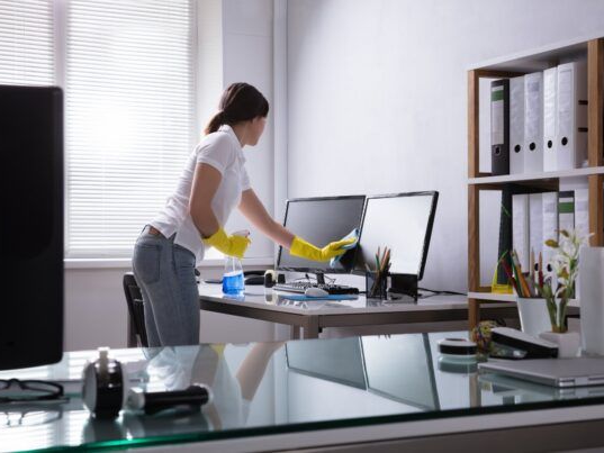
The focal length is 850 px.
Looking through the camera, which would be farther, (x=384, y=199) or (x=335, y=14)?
(x=335, y=14)

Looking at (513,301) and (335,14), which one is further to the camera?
(335,14)

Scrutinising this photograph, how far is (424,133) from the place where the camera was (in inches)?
146

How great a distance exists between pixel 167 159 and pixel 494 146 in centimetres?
263

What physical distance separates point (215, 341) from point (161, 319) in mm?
1912

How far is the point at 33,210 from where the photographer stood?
111 centimetres

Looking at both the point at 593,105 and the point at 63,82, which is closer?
the point at 593,105

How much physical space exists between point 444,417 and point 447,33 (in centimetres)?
271

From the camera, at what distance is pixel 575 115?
95.6 inches

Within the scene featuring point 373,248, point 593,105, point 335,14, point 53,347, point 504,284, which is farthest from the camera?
point 335,14

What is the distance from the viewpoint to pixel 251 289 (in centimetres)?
368

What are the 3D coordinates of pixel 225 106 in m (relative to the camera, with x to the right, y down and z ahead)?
(-0.29, -0.45, 3.19)

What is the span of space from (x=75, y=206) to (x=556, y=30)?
2.84 meters

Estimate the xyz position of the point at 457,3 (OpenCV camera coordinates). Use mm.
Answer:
(645, -925, 3512)

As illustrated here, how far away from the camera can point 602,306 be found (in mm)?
1558

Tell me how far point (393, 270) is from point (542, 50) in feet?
3.66

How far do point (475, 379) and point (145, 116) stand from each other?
385 centimetres

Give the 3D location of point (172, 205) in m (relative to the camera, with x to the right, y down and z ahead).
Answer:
(-0.46, -0.08, 3.04)

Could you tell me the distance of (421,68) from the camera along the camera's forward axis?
12.2 feet

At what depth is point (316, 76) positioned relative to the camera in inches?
181

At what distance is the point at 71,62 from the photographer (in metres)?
4.73

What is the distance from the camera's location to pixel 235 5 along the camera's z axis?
15.9ft

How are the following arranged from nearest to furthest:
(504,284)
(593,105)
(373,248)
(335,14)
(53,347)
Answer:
1. (53,347)
2. (593,105)
3. (504,284)
4. (373,248)
5. (335,14)
